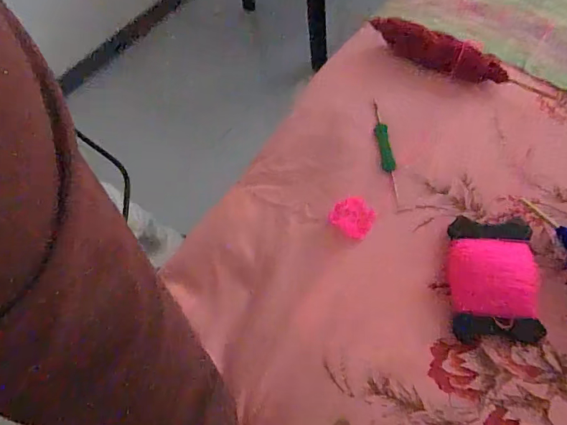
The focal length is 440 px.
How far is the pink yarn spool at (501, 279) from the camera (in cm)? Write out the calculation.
Edge pixels: (464, 216), (464, 342)
True size ~ 12.6 cm
Size in the image = 342 - 216 = 126 px
Distance from the camera = focal length * true size / size in the image = 440 * 12.6 / 126 = 44.0 cm
